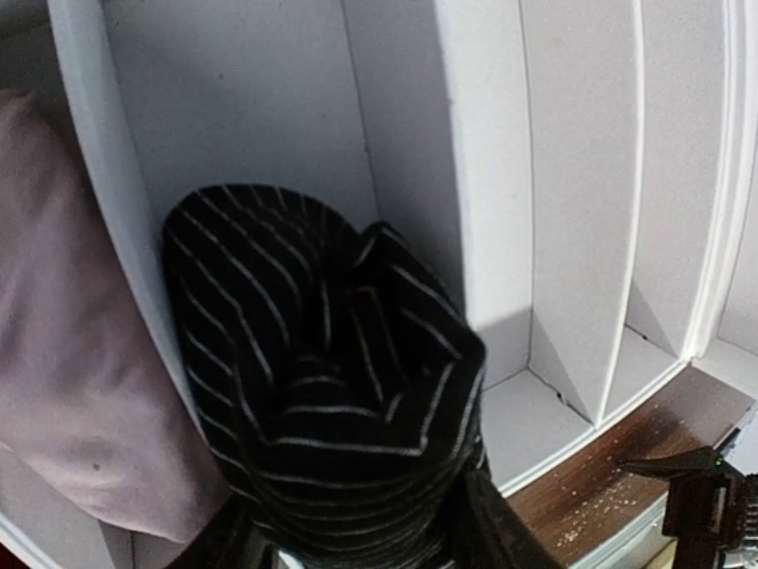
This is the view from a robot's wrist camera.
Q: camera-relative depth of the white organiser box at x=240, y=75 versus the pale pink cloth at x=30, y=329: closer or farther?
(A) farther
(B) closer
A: A
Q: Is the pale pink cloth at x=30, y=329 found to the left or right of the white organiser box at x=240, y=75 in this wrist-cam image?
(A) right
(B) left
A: B
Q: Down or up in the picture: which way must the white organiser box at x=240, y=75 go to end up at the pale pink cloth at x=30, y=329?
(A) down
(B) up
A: A
